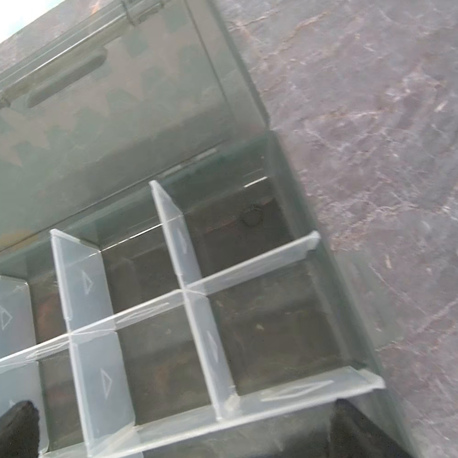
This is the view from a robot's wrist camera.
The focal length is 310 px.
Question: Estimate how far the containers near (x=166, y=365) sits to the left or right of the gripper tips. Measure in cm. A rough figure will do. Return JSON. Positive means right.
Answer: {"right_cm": -1}

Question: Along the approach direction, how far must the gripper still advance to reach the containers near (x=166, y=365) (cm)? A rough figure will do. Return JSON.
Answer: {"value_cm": 9}

